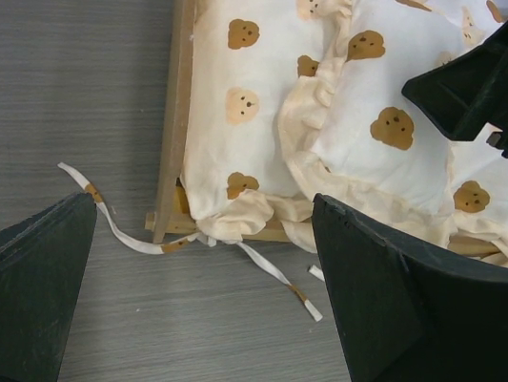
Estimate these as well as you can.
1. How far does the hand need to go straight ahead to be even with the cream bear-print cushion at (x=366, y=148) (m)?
Still 0.121 metres.
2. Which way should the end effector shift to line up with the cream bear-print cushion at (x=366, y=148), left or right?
My answer: right.
